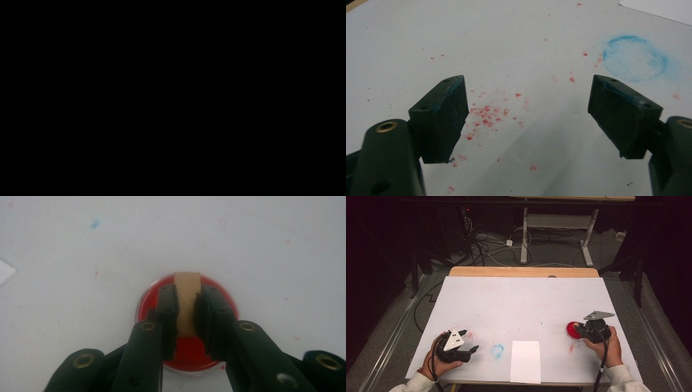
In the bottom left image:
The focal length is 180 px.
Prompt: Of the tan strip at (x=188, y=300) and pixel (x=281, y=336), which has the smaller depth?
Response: That's the tan strip at (x=188, y=300).

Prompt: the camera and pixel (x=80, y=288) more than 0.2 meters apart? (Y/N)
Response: N

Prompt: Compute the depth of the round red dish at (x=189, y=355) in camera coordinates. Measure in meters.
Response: Its depth is about 0.119 meters.

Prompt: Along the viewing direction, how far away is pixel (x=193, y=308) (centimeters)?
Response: Close to 9.6 centimeters.

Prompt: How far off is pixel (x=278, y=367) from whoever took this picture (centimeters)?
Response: It's about 5.2 centimeters away.

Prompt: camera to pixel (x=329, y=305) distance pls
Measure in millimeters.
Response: Depth: 162 millimeters.

